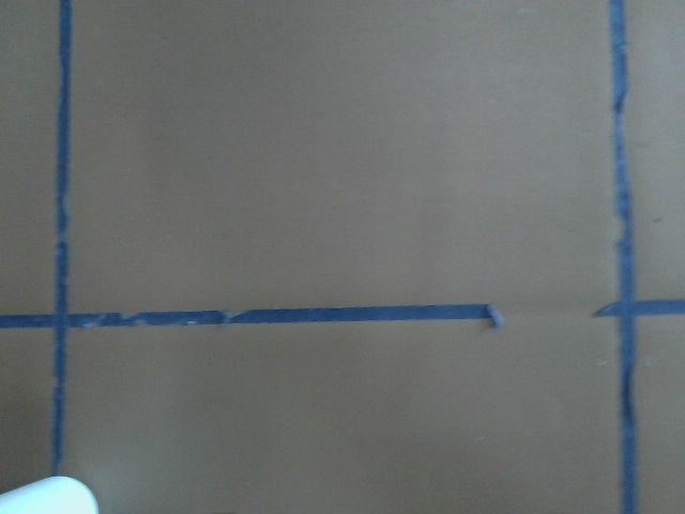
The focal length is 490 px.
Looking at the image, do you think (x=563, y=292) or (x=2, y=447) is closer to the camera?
(x=563, y=292)

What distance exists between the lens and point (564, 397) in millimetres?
327

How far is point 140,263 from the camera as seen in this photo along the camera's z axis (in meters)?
0.36

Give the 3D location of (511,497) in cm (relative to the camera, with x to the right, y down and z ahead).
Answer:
(11.0, 16.0, 32.6)

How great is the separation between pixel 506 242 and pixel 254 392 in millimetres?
202

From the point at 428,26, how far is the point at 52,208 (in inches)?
11.93

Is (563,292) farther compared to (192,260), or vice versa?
(192,260)

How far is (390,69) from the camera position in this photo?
0.35 metres

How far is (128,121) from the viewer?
364mm

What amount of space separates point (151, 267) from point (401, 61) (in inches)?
9.08

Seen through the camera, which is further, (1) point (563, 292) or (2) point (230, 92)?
(2) point (230, 92)

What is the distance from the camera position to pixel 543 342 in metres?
0.33

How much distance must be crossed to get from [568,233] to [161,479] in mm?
329

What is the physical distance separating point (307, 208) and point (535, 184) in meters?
0.16

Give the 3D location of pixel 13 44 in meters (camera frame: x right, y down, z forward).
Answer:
(-0.253, -0.161, 0.376)

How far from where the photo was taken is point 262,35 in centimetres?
35.8

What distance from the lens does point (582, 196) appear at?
1.091ft

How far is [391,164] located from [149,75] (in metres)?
0.19

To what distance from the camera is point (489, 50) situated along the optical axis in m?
0.34

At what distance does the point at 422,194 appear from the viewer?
342 mm

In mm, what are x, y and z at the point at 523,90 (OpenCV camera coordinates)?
(124, -113, 340)
